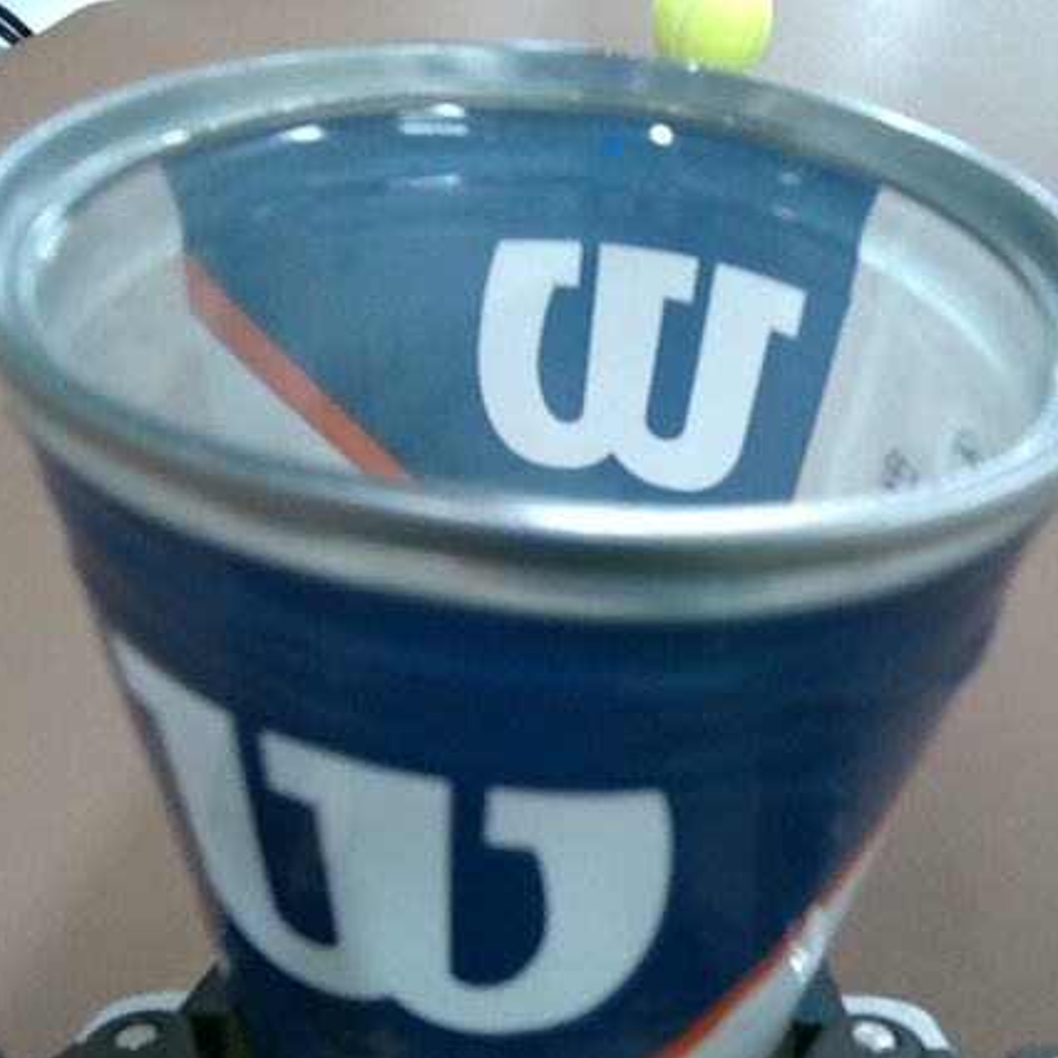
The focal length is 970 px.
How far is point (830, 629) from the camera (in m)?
0.095
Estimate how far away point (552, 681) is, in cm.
7.9
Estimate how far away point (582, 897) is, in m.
0.091
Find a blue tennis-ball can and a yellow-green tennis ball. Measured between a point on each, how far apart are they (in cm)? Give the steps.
Blue tennis-ball can: at (552, 438), depth ≈ 16.4 cm
Yellow-green tennis ball: at (728, 36), depth ≈ 47.4 cm
Gap across the image ≈ 26.5 cm
Depth gap = 47.4 - 16.4 = 31.0 cm
Distance = sqrt(gap across the image^2 + depth gap^2) = sqrt(26.5^2 + 31.0^2) = 40.8 cm
